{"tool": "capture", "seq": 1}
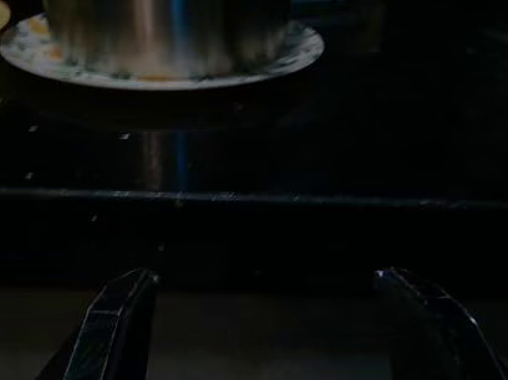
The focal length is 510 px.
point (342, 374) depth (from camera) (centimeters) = 27.0
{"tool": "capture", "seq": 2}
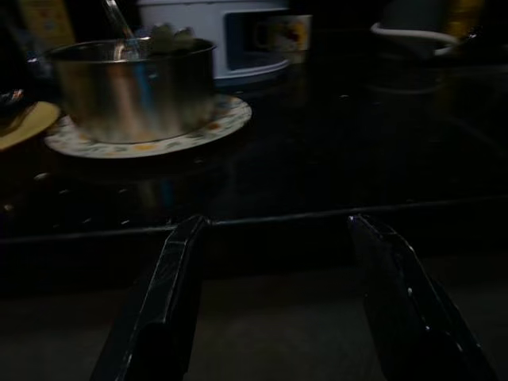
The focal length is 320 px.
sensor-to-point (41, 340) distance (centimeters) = 26.2
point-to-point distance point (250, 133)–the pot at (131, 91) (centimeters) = 11.2
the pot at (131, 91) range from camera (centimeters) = 25.9
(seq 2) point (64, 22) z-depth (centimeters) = 55.1
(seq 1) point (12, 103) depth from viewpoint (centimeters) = 24.9
